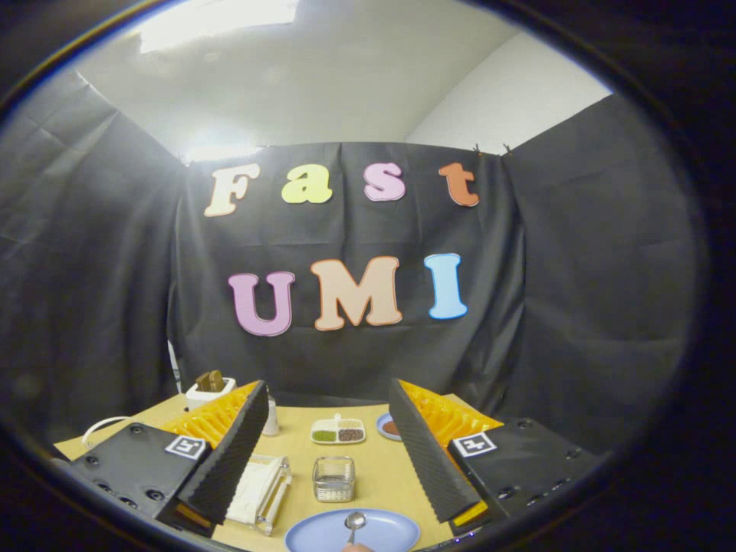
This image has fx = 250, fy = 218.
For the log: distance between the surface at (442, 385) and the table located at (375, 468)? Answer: ~54 cm
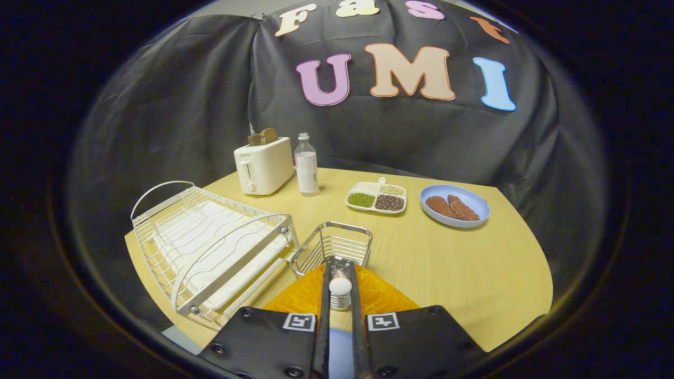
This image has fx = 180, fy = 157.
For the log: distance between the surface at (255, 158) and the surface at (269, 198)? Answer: ~14 cm
